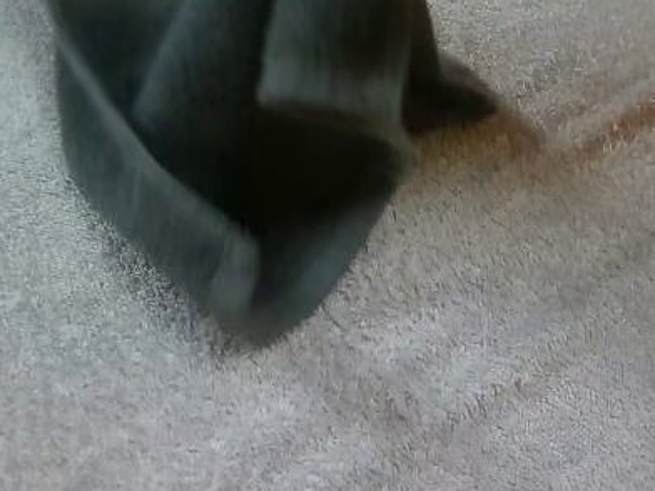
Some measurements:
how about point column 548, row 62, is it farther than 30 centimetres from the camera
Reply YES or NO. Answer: YES
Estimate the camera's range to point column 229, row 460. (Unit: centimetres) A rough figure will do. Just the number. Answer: 30
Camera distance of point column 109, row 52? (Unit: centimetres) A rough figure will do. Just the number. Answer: 36
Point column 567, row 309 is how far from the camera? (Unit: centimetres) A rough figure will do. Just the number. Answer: 33
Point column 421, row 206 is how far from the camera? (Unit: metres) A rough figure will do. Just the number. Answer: 0.35
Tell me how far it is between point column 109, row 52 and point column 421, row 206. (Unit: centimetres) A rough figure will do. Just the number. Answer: 12
